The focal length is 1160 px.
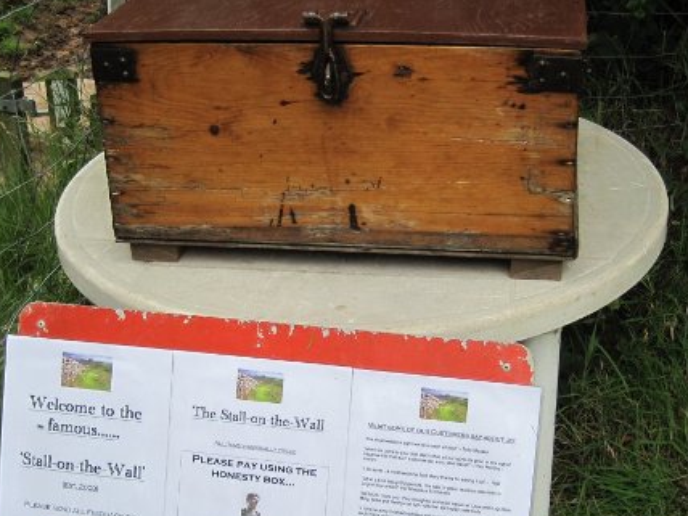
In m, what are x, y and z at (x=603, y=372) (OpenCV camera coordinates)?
(0.65, 0.29, 2.89)

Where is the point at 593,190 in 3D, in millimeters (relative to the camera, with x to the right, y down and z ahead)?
(513, -139, 2377)

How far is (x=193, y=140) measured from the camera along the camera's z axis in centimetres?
199

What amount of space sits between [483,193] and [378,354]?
341mm

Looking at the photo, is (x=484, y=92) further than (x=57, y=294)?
No

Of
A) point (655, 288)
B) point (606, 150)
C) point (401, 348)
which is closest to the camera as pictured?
point (401, 348)

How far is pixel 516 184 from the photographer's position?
1916 millimetres

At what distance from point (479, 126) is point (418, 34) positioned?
18 centimetres

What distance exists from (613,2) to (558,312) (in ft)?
7.24

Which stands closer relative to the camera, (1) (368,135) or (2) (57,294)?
(1) (368,135)

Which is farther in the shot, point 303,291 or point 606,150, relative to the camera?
point 606,150

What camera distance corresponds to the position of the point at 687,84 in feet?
11.9

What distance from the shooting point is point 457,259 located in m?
2.08

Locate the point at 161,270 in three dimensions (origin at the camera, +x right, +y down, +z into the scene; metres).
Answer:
(-0.33, 0.02, 2.13)

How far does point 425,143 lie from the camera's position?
6.28 feet

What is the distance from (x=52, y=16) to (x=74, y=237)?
16.9ft

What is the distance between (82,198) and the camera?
8.07ft

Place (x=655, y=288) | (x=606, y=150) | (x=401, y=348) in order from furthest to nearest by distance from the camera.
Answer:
(x=655, y=288), (x=606, y=150), (x=401, y=348)

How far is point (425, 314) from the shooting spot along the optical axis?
1.96 metres

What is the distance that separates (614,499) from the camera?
2622mm

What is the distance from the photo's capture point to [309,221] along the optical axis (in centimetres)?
202

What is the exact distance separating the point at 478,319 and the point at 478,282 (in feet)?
0.39

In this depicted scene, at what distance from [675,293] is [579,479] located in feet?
2.11
